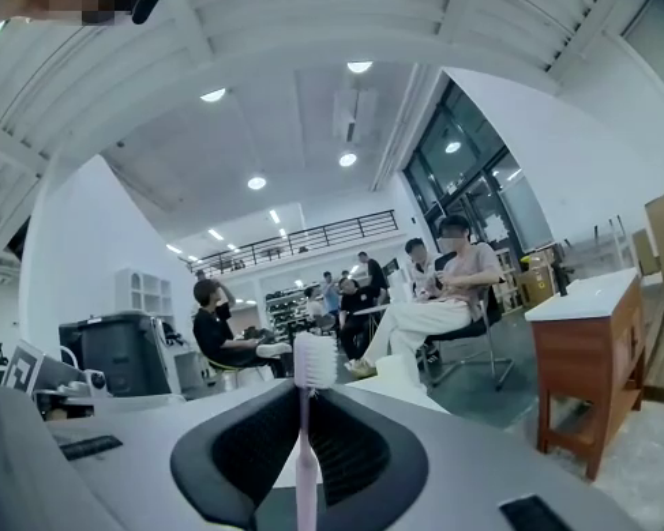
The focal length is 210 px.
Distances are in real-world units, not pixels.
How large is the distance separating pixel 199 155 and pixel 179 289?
150.42 inches

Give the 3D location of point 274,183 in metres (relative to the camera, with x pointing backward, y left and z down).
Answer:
(-6.532, 1.892, -2.814)

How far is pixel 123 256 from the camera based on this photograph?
2099 millimetres

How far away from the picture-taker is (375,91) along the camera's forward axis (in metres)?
3.977

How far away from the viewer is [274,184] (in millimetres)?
6536

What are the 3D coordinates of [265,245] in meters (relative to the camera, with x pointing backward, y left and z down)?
(-6.530, 2.193, -0.667)

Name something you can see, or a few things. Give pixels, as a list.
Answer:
- slim pale-pink plastic toothbrush (304, 456)

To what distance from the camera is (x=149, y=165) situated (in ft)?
13.370

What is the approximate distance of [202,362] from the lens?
2983 mm

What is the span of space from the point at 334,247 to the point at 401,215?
247.3 centimetres

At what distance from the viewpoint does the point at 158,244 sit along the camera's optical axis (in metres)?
3.022

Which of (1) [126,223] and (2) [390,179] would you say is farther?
(2) [390,179]

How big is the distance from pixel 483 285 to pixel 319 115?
18.351 feet

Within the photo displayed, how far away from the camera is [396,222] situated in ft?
23.094

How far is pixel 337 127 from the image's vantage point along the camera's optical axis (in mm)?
5016

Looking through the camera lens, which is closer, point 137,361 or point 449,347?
point 137,361

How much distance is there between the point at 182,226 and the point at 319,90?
6070 millimetres

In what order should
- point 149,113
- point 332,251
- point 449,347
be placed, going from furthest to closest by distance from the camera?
point 332,251 → point 149,113 → point 449,347
